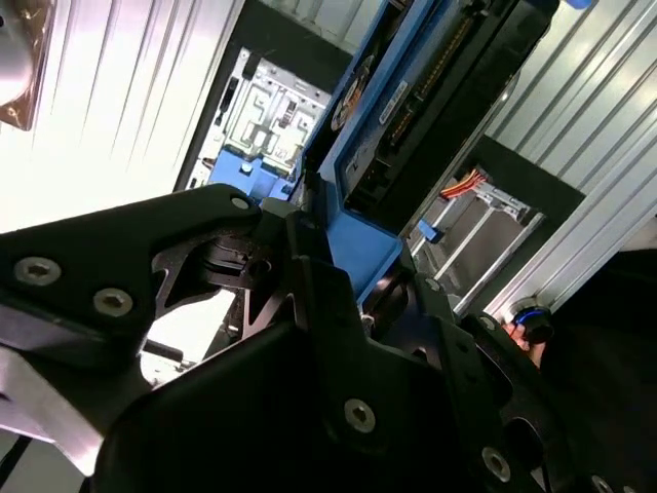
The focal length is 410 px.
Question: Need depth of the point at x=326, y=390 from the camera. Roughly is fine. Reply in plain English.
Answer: Roughly 7 centimetres.

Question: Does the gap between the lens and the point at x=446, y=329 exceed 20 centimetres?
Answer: no

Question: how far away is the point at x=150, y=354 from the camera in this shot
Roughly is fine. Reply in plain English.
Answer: 50 centimetres, roughly.

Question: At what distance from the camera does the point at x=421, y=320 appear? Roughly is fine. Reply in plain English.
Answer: The camera is 11 centimetres from the point at x=421, y=320.

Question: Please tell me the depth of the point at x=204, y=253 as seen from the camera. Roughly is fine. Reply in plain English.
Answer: I'd estimate 10 centimetres.

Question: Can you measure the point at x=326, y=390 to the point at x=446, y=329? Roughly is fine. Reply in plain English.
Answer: ~4 centimetres

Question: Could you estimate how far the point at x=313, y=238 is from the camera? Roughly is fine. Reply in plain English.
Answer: 11 centimetres.

